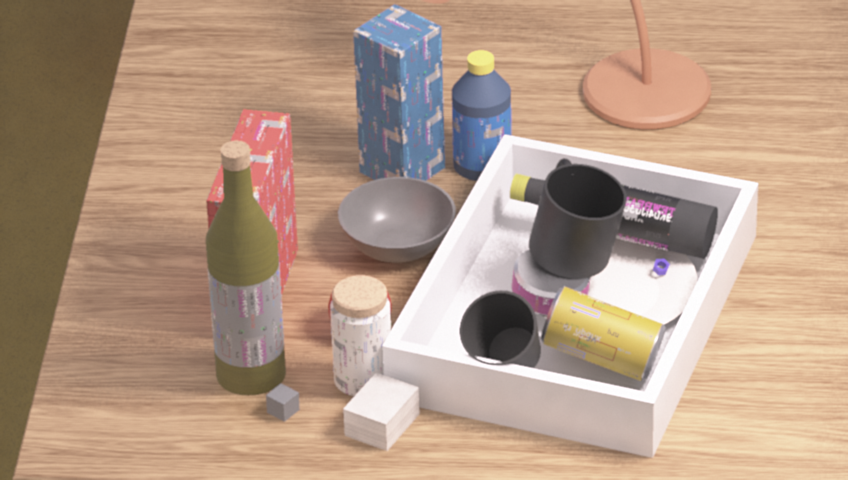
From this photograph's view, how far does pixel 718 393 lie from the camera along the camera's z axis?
3.77 m

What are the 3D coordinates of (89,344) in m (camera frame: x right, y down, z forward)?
(-0.367, 0.115, 3.859)

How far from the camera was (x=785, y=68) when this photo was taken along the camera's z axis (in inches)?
167.04

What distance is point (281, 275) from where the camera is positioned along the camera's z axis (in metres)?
3.91

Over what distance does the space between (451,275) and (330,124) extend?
1.232 feet

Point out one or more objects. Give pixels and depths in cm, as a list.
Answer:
- jar (358,331): 371.3 cm
- can (603,333): 374.2 cm

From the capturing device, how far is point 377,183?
4005 mm

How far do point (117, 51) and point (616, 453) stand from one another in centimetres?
240.6

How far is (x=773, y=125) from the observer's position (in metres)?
4.15

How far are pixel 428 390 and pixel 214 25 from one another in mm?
785

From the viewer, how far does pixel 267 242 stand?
12.069 feet

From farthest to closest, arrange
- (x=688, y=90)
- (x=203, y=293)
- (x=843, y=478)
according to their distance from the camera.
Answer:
(x=688, y=90) > (x=203, y=293) > (x=843, y=478)

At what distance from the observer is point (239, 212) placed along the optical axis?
11.997 feet

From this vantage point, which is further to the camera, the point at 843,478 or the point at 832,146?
the point at 832,146

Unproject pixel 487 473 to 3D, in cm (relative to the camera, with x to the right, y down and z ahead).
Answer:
(6.6, 24.4, 367.4)

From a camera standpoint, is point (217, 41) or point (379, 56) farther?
point (217, 41)

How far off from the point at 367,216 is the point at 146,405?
386 millimetres

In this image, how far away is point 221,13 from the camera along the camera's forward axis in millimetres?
4367
